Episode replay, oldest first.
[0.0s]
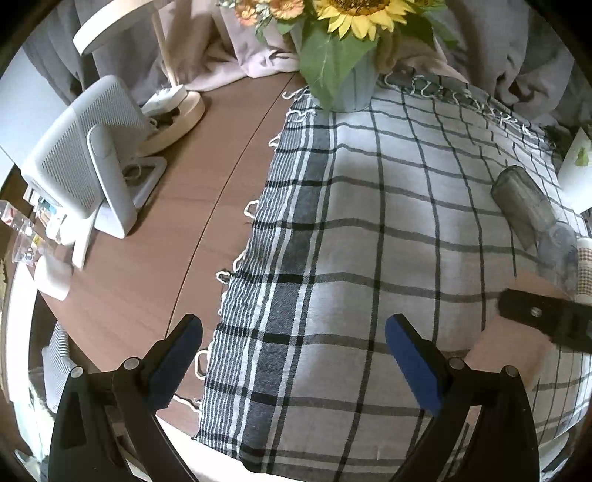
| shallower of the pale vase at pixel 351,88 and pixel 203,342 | pixel 203,342 |
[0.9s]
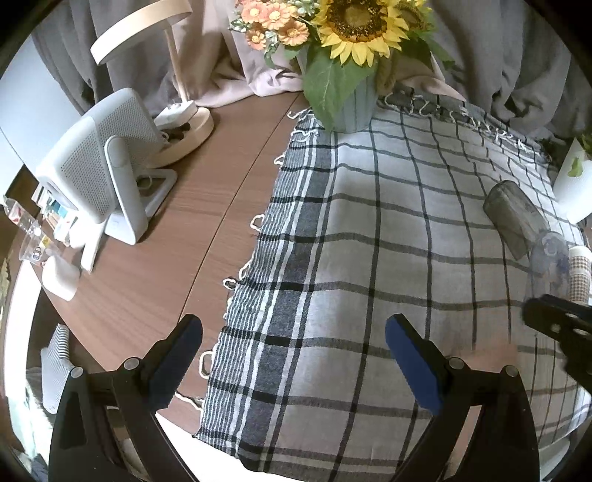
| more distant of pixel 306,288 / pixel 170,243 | pixel 170,243 |
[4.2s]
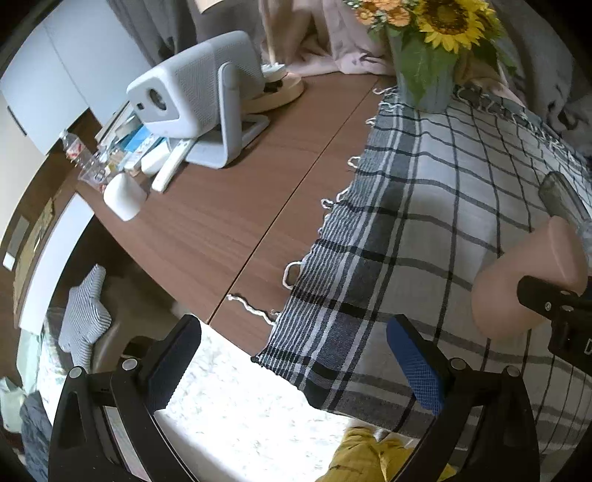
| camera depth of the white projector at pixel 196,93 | 20.0cm |
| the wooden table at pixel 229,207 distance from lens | 27.1cm |
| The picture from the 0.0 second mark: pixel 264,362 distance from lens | 17.2cm |
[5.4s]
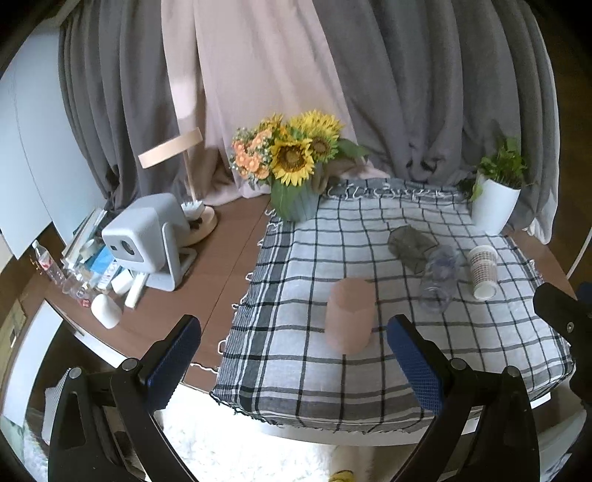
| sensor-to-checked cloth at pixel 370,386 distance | 26.9cm |
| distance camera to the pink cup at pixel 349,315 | 25.6cm |
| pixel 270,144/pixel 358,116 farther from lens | pixel 358,116 |
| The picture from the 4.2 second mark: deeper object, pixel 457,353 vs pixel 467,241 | pixel 467,241 |
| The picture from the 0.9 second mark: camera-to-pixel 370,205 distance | 24.8cm |
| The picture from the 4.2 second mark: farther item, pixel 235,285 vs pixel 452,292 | pixel 235,285 |
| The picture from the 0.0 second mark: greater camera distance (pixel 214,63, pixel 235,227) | pixel 214,63 |
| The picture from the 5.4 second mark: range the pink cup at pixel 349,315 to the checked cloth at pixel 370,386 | 12.2cm |
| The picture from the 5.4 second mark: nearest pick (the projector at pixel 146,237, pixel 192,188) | the projector at pixel 146,237 |
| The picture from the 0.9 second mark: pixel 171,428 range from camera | 15.8cm |
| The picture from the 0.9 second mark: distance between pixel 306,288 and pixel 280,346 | 5.9cm |
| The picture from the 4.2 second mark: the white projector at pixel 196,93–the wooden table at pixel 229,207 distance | 15.1cm |
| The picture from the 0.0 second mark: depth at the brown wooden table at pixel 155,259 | 23.1cm |
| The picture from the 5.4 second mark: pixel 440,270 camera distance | 32.2cm |
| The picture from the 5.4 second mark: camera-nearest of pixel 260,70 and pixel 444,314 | pixel 444,314 |
